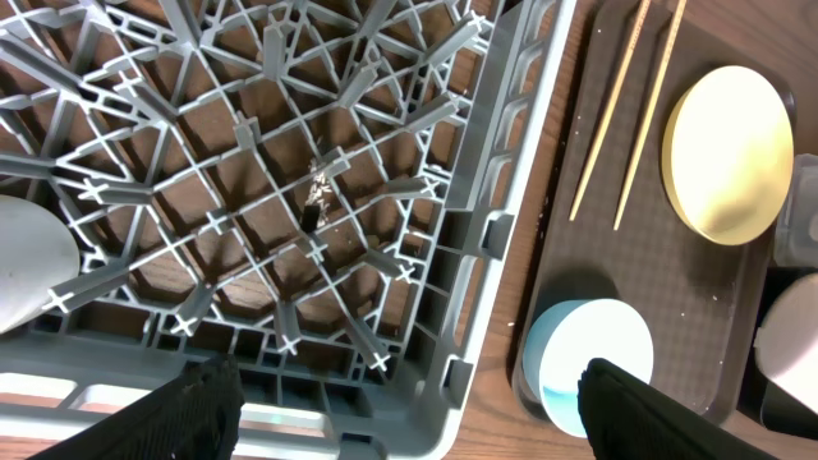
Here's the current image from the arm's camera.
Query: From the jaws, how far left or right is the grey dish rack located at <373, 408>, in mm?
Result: left 26
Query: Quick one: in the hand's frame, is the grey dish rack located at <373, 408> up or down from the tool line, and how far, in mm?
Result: down 166
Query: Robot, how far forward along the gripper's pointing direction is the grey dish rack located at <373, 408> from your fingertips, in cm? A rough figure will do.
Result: 13
